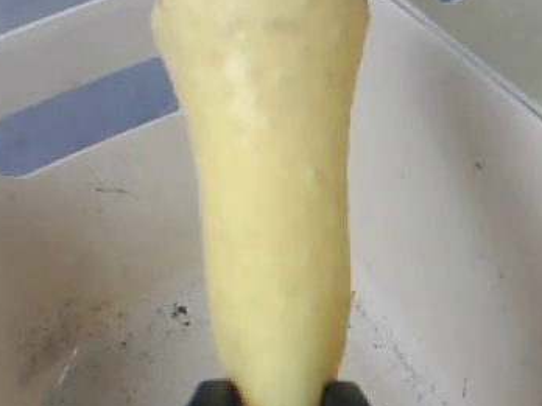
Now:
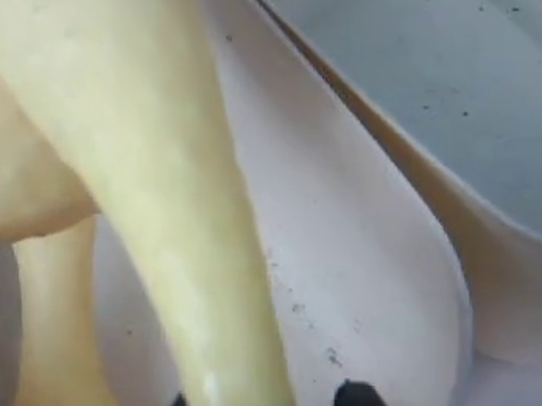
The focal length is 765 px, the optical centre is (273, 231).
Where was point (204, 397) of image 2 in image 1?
moved
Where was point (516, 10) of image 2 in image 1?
out of view
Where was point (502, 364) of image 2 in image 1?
out of view
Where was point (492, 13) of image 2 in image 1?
out of view
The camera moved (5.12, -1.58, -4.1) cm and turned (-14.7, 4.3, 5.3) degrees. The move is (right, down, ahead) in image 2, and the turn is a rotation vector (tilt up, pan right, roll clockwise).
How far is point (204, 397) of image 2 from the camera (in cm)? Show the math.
In image 1: it moved, so can't triangulate
Estimated depth ≈ 9.2 cm
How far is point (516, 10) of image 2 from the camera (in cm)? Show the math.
In image 1: out of view, so can't triangulate
Estimated depth ≈ 39.0 cm
